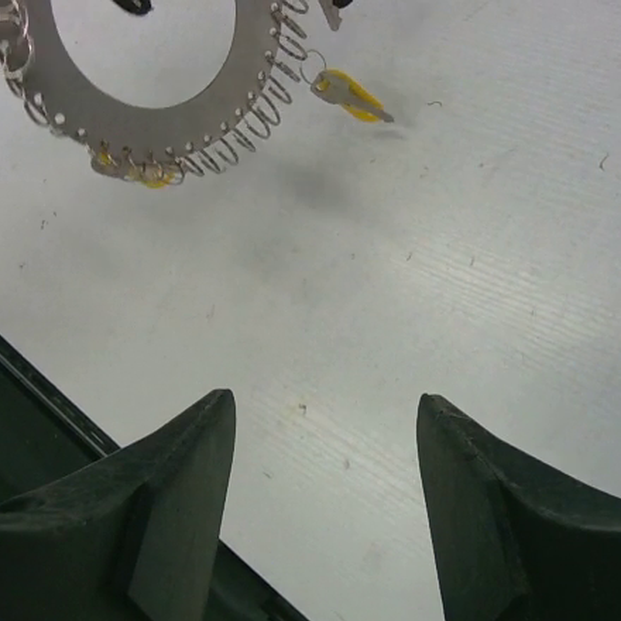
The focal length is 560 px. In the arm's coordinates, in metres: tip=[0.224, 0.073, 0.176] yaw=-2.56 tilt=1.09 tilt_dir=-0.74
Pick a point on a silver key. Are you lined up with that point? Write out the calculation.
Silver key: at (336, 92)
Going straight down, the gripper lands at: (468, 420)
Error right in the picture ~ -0.063 m
Error up in the picture ~ 0.194 m
Picture right, in the arm's axes = (cos(yaw), sin(yaw)) = (cos(-2.56), sin(-2.56)) = (-0.836, -0.549)
Picture up, in the arm's axes = (-sin(yaw), cos(yaw)) = (0.549, -0.836)
Move = error right * picture right + error up * picture up = -0.063 * (-0.836, -0.549) + 0.194 * (0.549, -0.836) = (0.159, -0.128) m
New position = tip + move = (0.224, 0.073) + (0.159, -0.128) = (0.383, -0.055) m
Length of the move = sqrt(0.159**2 + (-0.128)**2) = 0.204 m
Lined up (within 0.02 m)? 0.204 >= 0.02, so no
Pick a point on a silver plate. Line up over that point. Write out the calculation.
Silver plate: at (115, 123)
Going straight down, the gripper lands at: (468, 420)
Error right in the picture ~ -0.131 m
Error up in the picture ~ 0.136 m
Picture right, in the arm's axes = (cos(yaw), sin(yaw)) = (cos(-2.56), sin(-2.56)) = (-0.836, -0.549)
Picture up, in the arm's axes = (-sin(yaw), cos(yaw)) = (0.549, -0.836)
Move = error right * picture right + error up * picture up = -0.131 * (-0.836, -0.549) + 0.136 * (0.549, -0.836) = (0.184, -0.042) m
New position = tip + move = (0.224, 0.073) + (0.184, -0.042) = (0.408, 0.031) m
Length of the move = sqrt(0.184**2 + (-0.042)**2) = 0.189 m
Lined up already (within 0.02 m)? 0.189 >= 0.02, so no
